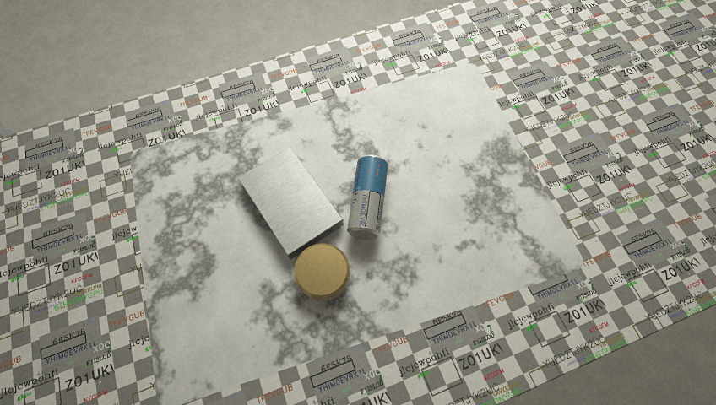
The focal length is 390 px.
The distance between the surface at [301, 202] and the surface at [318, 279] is 13 centimetres.
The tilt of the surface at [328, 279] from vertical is 90°.
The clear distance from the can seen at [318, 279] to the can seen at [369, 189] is 3 centimetres.
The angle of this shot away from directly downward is 22°.
